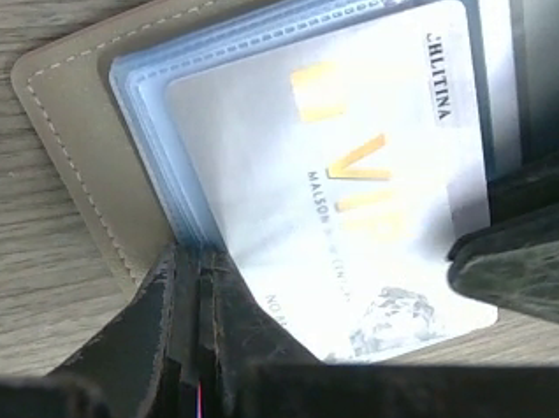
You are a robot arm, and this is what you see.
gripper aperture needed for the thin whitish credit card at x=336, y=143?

53 millimeters

